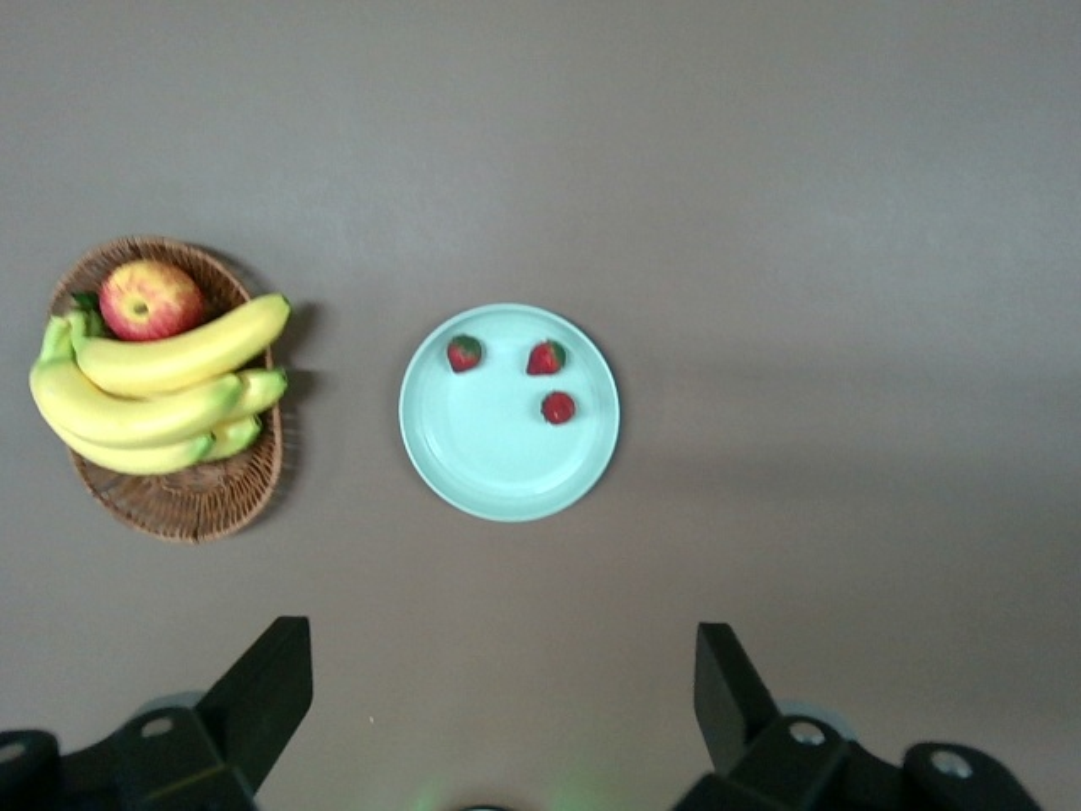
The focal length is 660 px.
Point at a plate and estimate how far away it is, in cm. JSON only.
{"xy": [482, 446], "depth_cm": 61.7}
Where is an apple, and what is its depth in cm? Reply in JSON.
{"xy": [147, 299], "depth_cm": 53.0}
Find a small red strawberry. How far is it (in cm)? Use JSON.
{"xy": [546, 355], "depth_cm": 57.5}
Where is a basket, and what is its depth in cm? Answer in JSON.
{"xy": [205, 502], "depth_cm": 62.6}
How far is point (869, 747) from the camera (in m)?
0.67
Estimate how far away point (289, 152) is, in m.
0.57
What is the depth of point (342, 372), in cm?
61.1
